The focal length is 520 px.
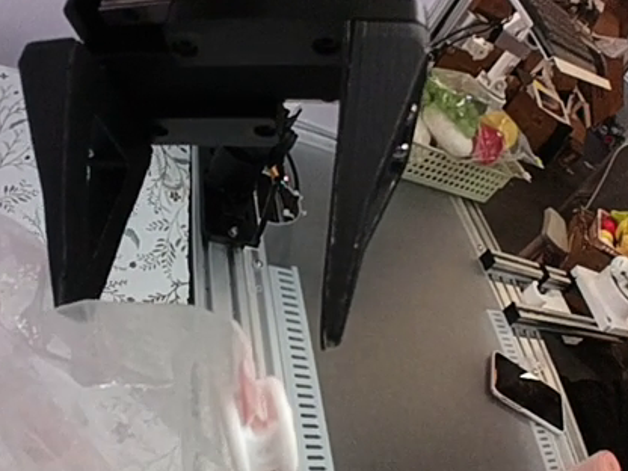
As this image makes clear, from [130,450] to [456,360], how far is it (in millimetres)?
430

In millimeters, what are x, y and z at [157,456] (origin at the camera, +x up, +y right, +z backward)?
(-172, -117, -359)

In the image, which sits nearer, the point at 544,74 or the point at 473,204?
the point at 473,204

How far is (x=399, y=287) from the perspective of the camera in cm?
68.3

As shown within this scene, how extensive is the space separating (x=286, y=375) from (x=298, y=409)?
0.038 m

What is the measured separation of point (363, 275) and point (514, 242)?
6.089ft

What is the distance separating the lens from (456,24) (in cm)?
73.7

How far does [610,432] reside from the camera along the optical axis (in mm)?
795

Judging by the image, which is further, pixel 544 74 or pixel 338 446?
pixel 544 74

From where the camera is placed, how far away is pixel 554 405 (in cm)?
67.0

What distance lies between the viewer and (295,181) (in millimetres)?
717

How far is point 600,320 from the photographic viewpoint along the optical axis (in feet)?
2.894

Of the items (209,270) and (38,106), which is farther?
(209,270)

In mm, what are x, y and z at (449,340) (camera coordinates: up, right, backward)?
(-139, 181, -664)

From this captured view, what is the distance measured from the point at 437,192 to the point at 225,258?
0.503 meters

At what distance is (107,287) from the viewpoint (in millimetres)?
460

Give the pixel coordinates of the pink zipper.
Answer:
(251,390)

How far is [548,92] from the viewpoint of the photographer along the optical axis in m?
3.699
